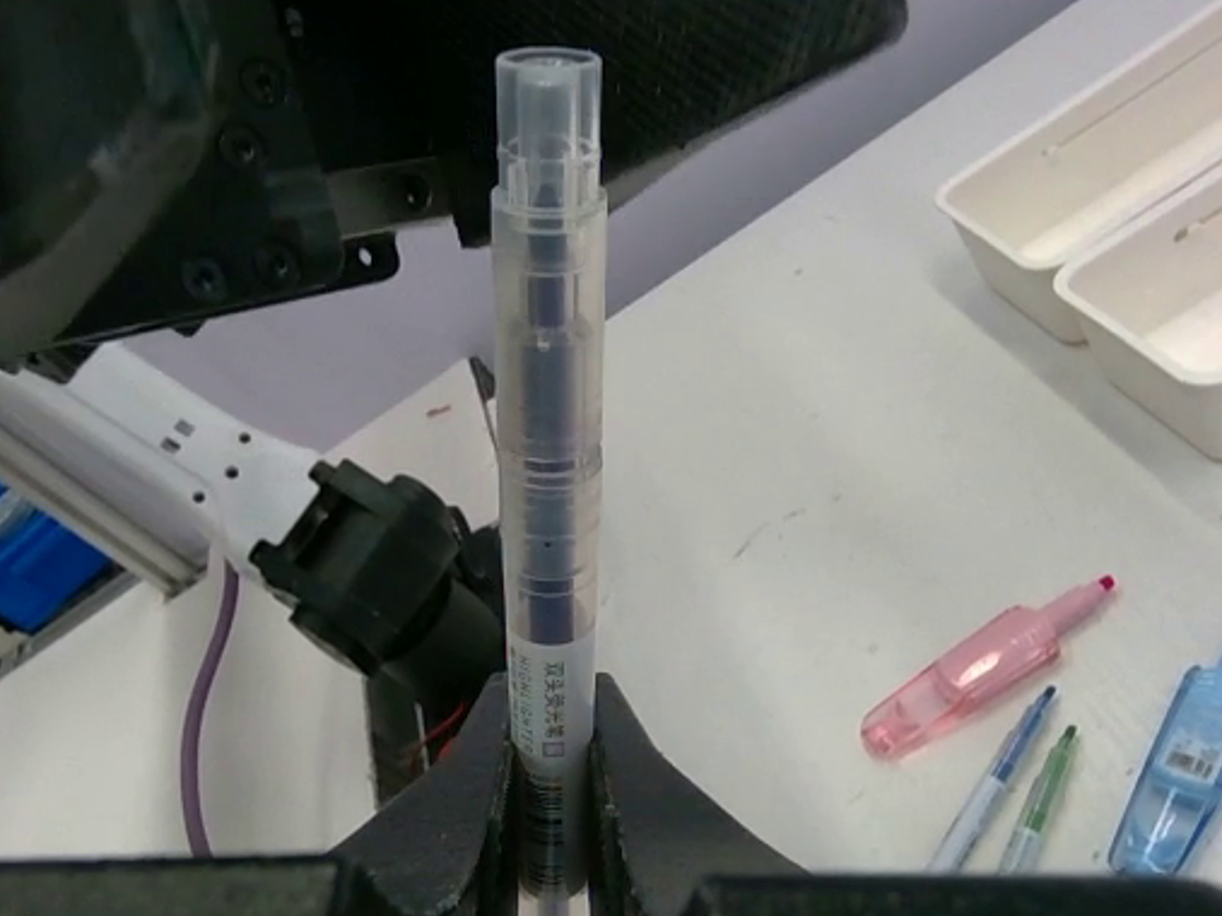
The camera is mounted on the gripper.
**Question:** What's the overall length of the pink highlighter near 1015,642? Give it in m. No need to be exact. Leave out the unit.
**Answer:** 0.12

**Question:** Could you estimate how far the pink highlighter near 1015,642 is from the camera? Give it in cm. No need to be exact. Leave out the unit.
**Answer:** 37

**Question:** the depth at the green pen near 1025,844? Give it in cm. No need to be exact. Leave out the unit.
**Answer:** 33

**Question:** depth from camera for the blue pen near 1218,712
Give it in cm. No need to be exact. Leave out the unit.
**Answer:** 32

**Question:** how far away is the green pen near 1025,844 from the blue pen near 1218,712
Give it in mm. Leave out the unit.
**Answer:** 78

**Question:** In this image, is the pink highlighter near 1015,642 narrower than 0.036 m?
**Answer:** Yes.

